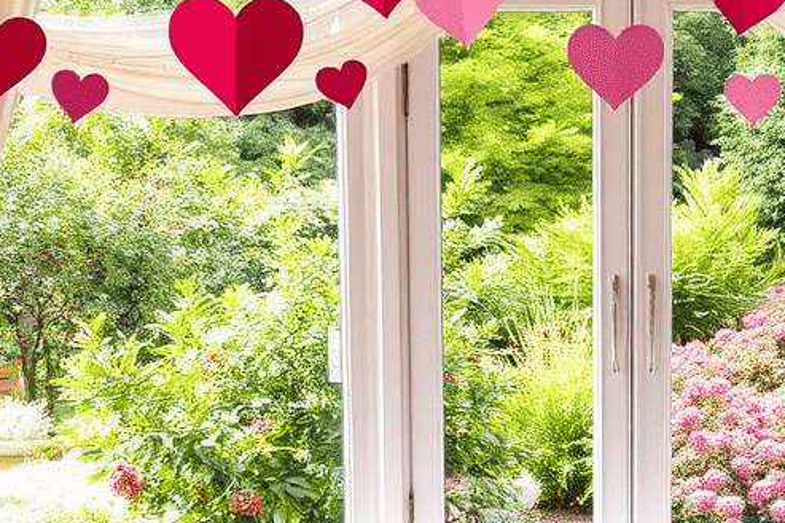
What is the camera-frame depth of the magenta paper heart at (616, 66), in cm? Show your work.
Edge pixels: (567, 53), (664, 53)
Real size across the line of sight ≈ 20.3 cm
Size in pixels = 664 - 567 = 97 px
Focal length ≈ 1870 px
Depth = focal length × real size / size in pixels = 1870 × 20.3 / 97 = 391.4 cm
